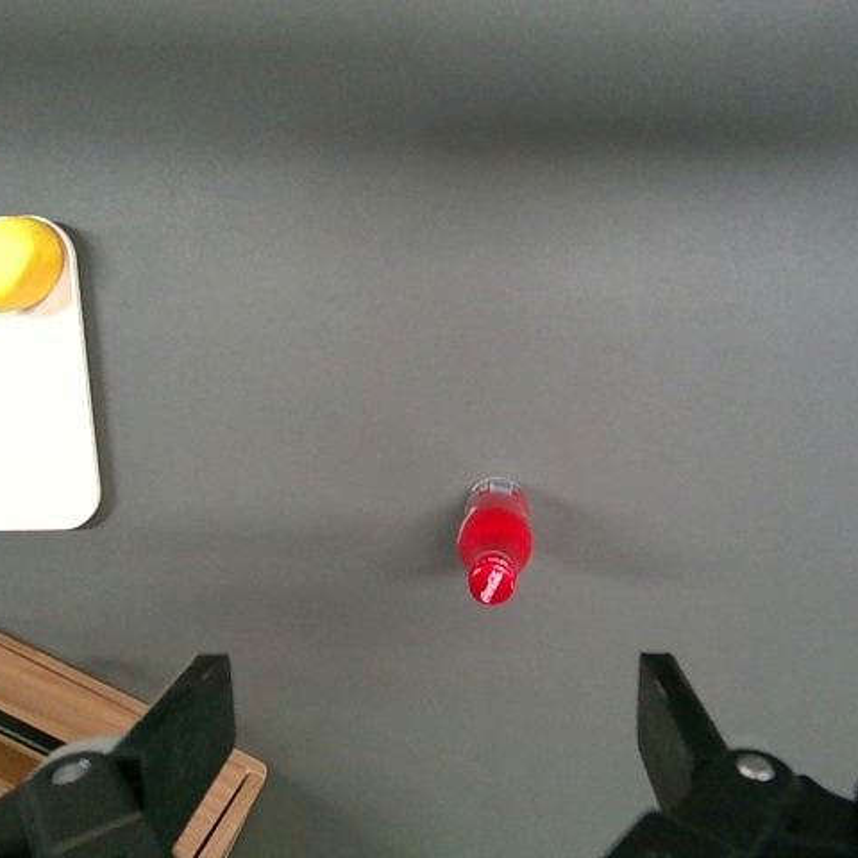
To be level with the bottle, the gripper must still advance 29.6 centimetres.
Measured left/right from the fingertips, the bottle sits 2.5 centimetres to the right.
